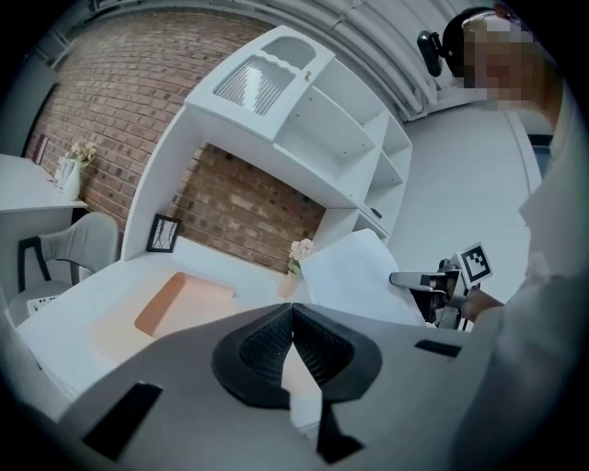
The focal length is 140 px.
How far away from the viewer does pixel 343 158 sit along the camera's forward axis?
0.721m

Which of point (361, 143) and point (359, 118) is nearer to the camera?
point (361, 143)

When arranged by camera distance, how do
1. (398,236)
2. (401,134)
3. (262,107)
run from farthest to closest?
(398,236) → (401,134) → (262,107)

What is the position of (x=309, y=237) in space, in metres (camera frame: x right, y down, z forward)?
(0.101, 0.013, 0.838)

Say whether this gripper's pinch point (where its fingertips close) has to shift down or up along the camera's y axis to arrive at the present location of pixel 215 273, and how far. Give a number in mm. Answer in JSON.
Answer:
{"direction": "down", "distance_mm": 120}

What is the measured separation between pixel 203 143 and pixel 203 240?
1.598 ft

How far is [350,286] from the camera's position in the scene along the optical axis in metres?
0.250

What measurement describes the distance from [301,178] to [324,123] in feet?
1.085

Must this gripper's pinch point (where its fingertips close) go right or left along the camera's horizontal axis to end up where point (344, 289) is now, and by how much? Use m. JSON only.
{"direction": "right", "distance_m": 0.092}

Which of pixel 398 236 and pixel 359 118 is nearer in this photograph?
pixel 359 118

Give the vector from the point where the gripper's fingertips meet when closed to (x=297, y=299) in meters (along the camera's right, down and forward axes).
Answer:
(0.015, 0.262, 0.543)

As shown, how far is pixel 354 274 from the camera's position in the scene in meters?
0.257

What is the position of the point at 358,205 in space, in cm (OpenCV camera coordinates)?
(26.8, -12.4, 53.5)

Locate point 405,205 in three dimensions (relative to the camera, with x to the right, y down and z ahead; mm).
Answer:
(904, -244, 932)

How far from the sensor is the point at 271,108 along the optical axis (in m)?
0.335

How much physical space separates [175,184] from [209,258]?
0.354 metres

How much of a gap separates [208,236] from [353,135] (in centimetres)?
85.8

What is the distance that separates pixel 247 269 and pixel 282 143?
2.109 ft

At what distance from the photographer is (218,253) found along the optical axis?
59.0cm

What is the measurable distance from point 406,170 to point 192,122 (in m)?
1.091

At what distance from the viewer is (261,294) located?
0.578 meters

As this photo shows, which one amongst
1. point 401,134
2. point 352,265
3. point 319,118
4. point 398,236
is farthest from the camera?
point 398,236

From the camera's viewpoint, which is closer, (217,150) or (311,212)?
(217,150)

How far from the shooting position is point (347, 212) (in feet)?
1.953

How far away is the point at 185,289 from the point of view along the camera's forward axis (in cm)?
35.4

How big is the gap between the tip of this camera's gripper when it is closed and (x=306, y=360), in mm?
47

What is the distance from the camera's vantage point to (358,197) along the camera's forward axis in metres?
0.555
